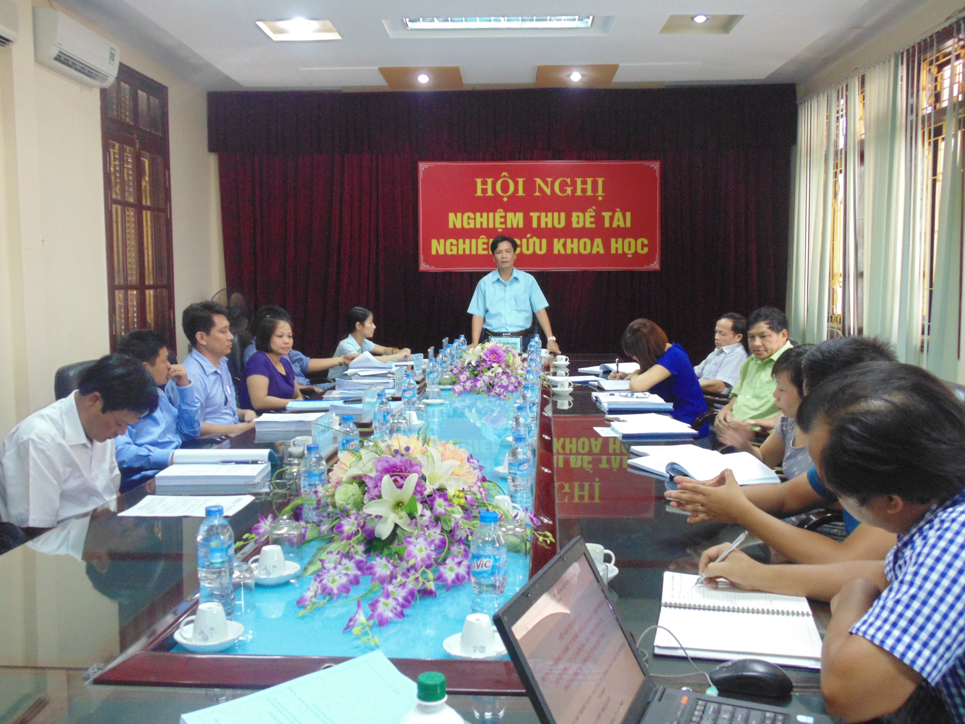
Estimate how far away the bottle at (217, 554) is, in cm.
172.7
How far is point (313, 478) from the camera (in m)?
2.347
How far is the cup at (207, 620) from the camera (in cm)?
158.4
